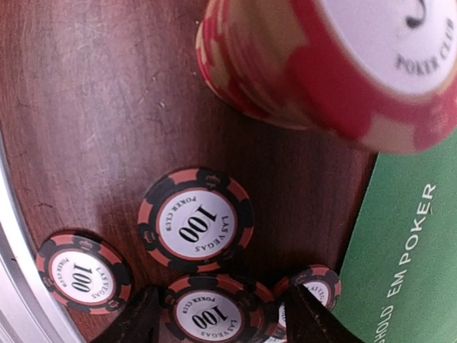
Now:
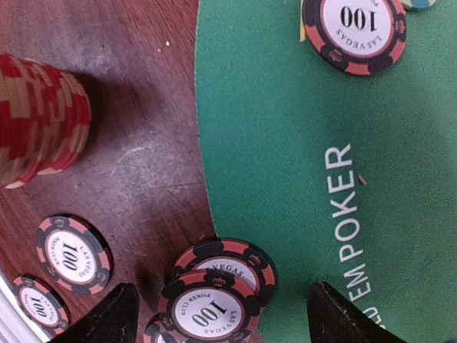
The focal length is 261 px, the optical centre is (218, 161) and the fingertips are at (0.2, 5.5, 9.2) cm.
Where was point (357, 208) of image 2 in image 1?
[421, 229]
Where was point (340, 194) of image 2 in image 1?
[419, 217]
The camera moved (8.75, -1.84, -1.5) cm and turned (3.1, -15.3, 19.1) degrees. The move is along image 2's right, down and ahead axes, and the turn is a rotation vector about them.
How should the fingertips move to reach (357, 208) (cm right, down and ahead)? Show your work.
In image 1: (421, 229)
Lens distortion: too large to triangulate
Depth by eye ~ 8.8 cm
Right of the camera ~ 5.2 cm
Down from the camera ~ 1.8 cm
Offset = (right, down, depth) - fingertips = (5.2, 1.8, 8.8) - (0.2, 5.5, 9.2) = (5.0, -3.7, -0.4) cm
Would closing now pinch that exact spot? no
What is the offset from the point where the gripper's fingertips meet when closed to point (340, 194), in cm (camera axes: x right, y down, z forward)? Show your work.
In image 1: (419, 217)
Lens distortion: too large to triangulate
Depth by eye ~ 8.7 cm
Right of the camera ~ 4.4 cm
Down from the camera ~ 1.2 cm
Offset = (right, down, depth) - fingertips = (4.4, 1.2, 8.7) - (0.2, 5.5, 9.2) = (4.2, -4.3, -0.5) cm
Would closing now pinch that exact spot? no
